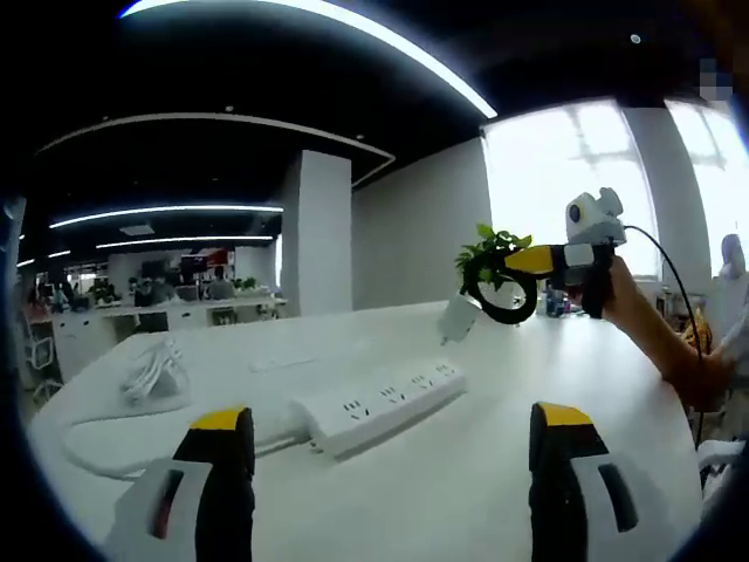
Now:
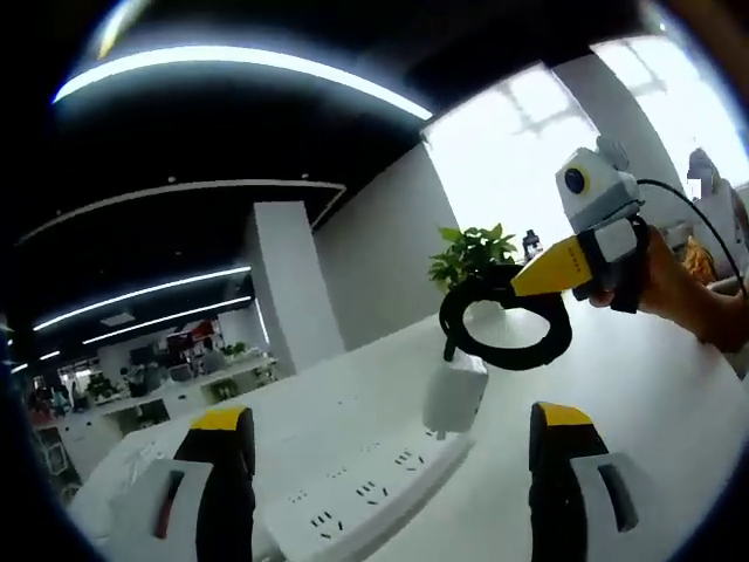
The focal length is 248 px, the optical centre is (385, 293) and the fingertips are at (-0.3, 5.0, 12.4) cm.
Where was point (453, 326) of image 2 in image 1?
[470, 281]
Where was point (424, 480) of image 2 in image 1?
[407, 410]
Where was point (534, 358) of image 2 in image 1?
[515, 317]
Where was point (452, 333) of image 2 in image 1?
[468, 283]
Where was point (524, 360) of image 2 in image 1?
[509, 317]
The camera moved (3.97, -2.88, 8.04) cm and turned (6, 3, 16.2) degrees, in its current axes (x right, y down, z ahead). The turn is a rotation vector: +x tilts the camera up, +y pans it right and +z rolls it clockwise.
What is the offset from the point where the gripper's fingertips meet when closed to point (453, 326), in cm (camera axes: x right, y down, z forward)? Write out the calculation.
Same point in image 1: (470, 281)
Lens distortion: too large to triangulate
Estimated depth ≈ 15.8 cm
Right of the camera = (x - centre x) * depth / focal length = (453 - 385) * 15.8 / 248 = 4.3 cm
Down from the camera = (y - centre y) * depth / focal length = (326 - 293) * 15.8 / 248 = 2.1 cm
From the fingertips = (right, down, depth) - fingertips = (4.3, 2.1, 15.8) - (-0.3, 5.0, 12.4) = (4.6, -2.9, 3.4) cm
Would the fingertips close on that exact spot? no
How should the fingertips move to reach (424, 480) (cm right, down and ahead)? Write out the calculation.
Same point in image 1: (407, 410)
Lens distortion: too large to triangulate
Estimated depth ≈ 15.6 cm
Right of the camera ≈ 3.1 cm
Down from the camera ≈ 15.0 cm
From the fingertips = (right, down, depth) - fingertips = (3.1, 15.0, 15.6) - (-0.3, 5.0, 12.4) = (3.4, 10.0, 3.2) cm
Would the fingertips close on that exact spot? no
